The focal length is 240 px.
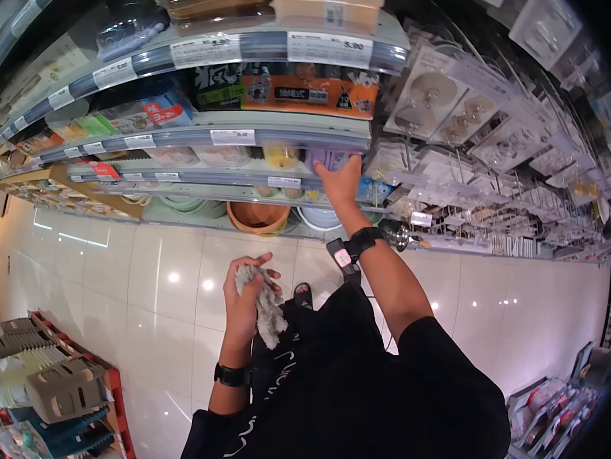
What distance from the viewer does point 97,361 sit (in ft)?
3.823

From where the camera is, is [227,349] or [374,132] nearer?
[227,349]

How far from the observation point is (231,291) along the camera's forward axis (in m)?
0.331

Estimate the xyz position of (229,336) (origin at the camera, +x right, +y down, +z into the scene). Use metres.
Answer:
(-0.112, 0.163, 0.322)

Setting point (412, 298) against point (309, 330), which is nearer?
point (412, 298)

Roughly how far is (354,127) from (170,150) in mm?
472

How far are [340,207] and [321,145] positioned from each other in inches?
7.54

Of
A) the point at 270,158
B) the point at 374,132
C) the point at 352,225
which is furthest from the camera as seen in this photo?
the point at 270,158

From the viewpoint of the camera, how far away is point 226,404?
0.301 m

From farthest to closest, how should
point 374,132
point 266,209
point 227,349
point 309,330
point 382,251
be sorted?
point 266,209 > point 374,132 > point 309,330 > point 382,251 > point 227,349

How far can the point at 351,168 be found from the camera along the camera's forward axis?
448 millimetres

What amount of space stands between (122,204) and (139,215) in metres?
0.200

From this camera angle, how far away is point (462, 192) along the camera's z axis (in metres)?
0.591

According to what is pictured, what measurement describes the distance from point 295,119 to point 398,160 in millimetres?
281

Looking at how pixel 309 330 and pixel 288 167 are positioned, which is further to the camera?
pixel 288 167

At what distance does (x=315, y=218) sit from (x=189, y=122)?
0.738m

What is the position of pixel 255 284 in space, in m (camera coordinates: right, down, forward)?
(-0.070, 0.079, 0.330)

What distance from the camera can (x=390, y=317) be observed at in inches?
13.49

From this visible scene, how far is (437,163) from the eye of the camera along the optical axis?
514 millimetres

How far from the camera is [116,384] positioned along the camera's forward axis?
1.097m

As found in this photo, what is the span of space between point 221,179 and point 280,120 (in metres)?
0.358

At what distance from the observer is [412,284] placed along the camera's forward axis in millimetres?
348

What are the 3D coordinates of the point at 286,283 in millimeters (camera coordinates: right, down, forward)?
(-114, 330, 1417)
